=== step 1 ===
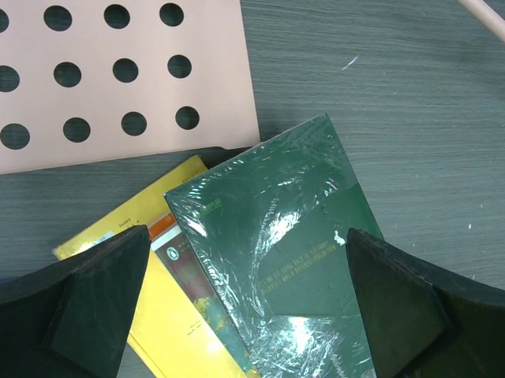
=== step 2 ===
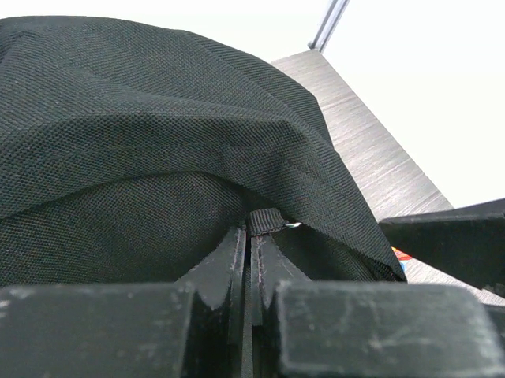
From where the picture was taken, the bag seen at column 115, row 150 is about 10.9 cm away.
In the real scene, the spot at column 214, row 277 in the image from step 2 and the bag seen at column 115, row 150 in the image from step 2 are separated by 5.4 cm, point to point.
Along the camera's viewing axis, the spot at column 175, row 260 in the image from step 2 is 13.7 cm out.
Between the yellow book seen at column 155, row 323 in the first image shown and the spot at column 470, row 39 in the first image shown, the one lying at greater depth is the spot at column 470, row 39 in the first image shown.
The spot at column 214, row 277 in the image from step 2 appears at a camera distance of 8.6 cm.
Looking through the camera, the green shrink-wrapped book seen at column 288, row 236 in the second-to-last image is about 27.2 cm away.
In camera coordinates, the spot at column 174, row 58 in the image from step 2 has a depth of 13.5 cm.
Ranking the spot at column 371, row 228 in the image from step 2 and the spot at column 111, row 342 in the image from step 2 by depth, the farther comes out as the spot at column 371, row 228 in the image from step 2.
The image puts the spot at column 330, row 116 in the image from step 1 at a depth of 36.0 cm.
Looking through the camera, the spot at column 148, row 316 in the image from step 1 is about 30.4 cm away.
